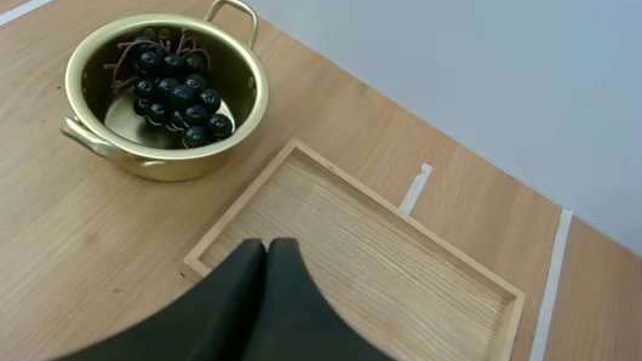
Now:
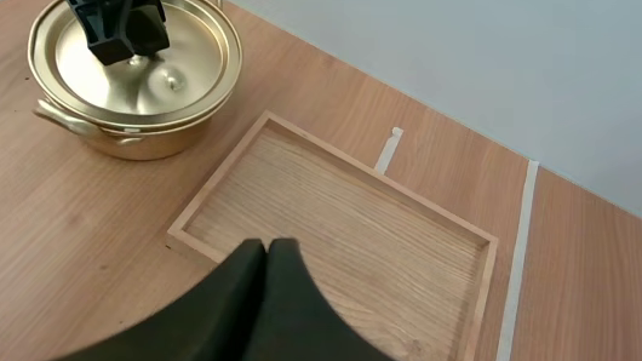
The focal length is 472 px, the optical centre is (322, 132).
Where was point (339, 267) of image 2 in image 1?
[356, 311]
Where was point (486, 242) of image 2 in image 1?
[512, 297]
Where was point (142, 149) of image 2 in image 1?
[165, 170]
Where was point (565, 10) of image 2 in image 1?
[615, 60]
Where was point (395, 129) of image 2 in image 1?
[424, 165]
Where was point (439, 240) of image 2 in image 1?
[462, 290]
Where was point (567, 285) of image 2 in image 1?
[596, 350]
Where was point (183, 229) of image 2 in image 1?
[199, 259]
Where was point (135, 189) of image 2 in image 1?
[154, 211]
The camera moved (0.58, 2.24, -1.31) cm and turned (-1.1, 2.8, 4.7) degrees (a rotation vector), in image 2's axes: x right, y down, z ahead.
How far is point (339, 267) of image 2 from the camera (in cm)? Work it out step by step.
In image 1: (356, 311)
Lens distortion: small
Corrected for the turn = (356, 311) rotated by (1.1, -2.8, -4.7) degrees = (347, 298)
Shift in y = 298 − 267 = 31 px
Pixels from centre = 298 − 132 = 166 px
Depth = (focal length × move down − pixels from centre × move ahead) / shift = (472 × 2.24 − 166 × (-1.31)) / 31 = (1057.28 − (-217.46)) / 31 = 1274.74 / 31 = 41.1 cm
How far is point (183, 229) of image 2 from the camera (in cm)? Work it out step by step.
In image 1: (199, 259)
Lens distortion: small
Corrected for the turn = (199, 259) rotated by (1.1, -2.8, -4.7) degrees = (185, 262)
Shift in y = 262 − 229 = 33 px
Pixels from centre = 262 − 132 = 130 px
Depth = (focal length × move down − pixels from centre × move ahead) / shift = (472 × 2.24 − 130 × (-1.31)) / 33 = (1057.28 − (-170.3)) / 33 = 1227.58 / 33 = 37.2 cm
